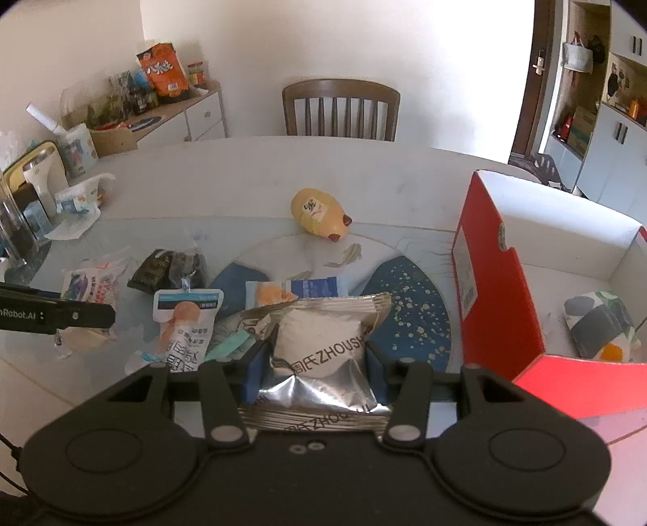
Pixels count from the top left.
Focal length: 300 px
[request] Does the surface at (412, 105) or the yellow toy near (320, 217) sit farther from the camera?
[reply] The surface at (412, 105)
[request] Determine the distance from the wooden chair near (341, 88) to the surface at (412, 105).
[reply] About 29.6 centimetres
[request] quick q: the silver foil snack packet near (320, 344) under 20 centimetres from the cam? (yes/no)
[reply] Yes
[request] Check whether the distance from the camera to the dark packet near (170, 269) is below 10 centimetres. (yes/no)
[reply] No
[request] Is the teal stick near (229, 344) out past 11 centimetres from the camera? (yes/no)
[reply] Yes
